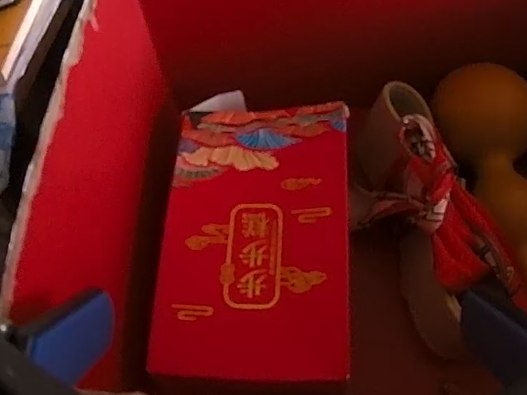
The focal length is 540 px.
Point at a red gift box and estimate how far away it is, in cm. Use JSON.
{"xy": [257, 255], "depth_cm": 21.6}
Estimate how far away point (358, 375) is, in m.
0.22
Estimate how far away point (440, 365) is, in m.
0.22
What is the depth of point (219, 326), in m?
0.20
